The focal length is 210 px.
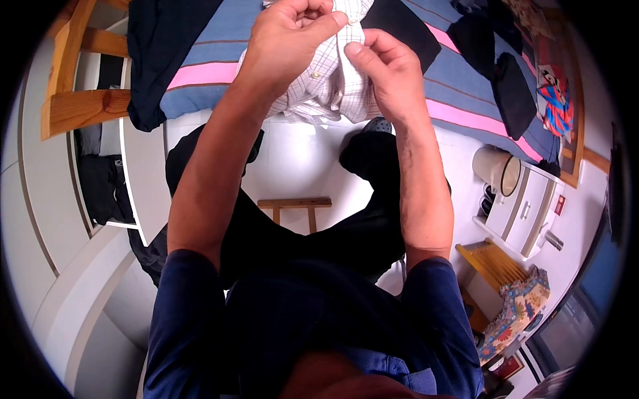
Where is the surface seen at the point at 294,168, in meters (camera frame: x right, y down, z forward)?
(-0.077, -0.108, 0.818)

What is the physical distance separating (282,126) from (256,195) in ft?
0.994

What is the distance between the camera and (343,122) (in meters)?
0.748

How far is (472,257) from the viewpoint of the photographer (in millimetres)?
1008

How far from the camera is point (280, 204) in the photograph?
0.831 m

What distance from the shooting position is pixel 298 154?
794 millimetres

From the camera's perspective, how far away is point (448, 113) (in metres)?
0.433

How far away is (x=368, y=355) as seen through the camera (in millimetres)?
137

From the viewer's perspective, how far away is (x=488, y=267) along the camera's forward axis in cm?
89.6

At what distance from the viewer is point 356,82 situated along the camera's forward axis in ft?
0.705

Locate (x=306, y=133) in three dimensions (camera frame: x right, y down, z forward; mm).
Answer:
(-27, -241, 763)

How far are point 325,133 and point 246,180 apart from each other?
1.209 ft

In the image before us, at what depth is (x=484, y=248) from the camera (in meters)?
1.053

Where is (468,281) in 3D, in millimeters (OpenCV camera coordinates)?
(1344, 746, 1278)
